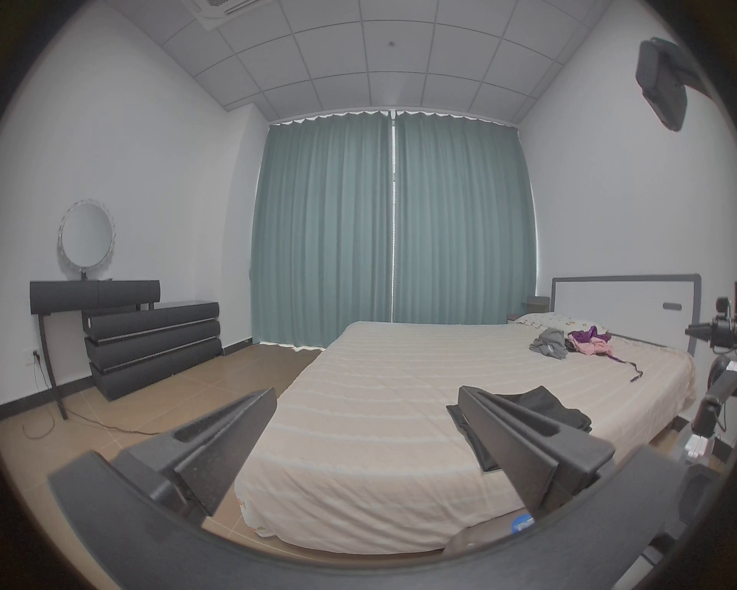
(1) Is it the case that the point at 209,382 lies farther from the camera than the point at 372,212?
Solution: No
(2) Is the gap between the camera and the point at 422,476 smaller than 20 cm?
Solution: No
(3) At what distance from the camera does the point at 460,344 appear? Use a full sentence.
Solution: In camera coordinates, the point at 460,344 has a depth of 104 cm.
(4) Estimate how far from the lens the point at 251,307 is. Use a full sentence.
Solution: The depth of the point at 251,307 is 222 cm.
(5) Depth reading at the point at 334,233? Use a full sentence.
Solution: From the lens, the point at 334,233 is about 206 cm away.
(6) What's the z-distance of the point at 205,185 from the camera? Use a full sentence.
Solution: The depth at the point at 205,185 is 167 cm.
